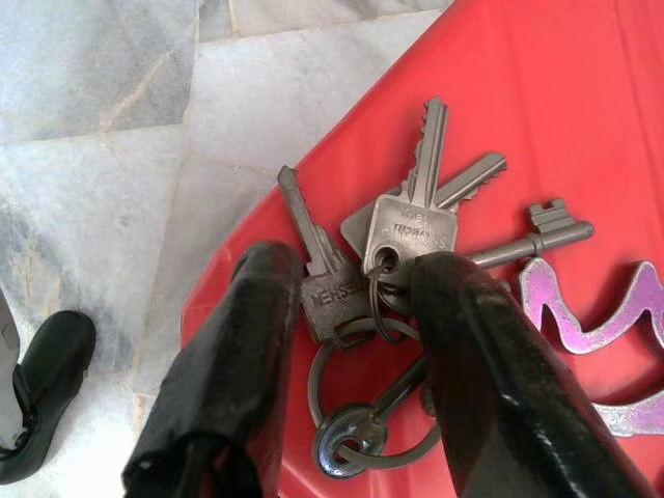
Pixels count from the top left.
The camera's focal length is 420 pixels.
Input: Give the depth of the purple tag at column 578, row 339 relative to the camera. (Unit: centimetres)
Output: ~11.2 cm.
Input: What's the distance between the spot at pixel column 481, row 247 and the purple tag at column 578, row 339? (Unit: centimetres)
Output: ~3.5 cm.
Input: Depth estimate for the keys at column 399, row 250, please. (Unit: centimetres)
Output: ~10.9 cm.
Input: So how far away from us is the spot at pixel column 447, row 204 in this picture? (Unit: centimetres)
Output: ~11.3 cm.
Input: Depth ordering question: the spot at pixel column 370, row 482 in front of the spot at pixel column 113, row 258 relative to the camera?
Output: Yes.
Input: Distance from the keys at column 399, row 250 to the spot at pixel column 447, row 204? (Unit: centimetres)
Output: ~1.9 cm.
